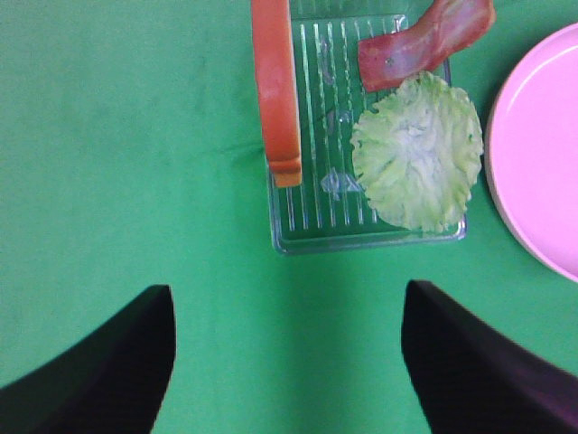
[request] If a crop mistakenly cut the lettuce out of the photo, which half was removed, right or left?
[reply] right
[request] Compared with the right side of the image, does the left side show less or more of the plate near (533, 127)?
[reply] less
